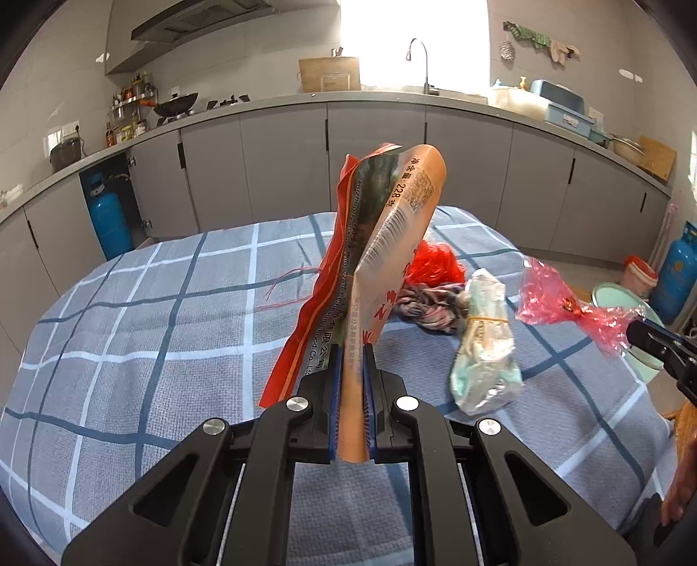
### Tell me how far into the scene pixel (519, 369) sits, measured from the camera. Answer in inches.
About 9 inches from the camera.

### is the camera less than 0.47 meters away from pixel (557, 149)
no

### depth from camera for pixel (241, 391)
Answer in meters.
Estimated at 0.21 meters.

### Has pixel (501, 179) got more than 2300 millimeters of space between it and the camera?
no

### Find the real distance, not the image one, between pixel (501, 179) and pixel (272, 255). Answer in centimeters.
Best guess: 117 centimeters.

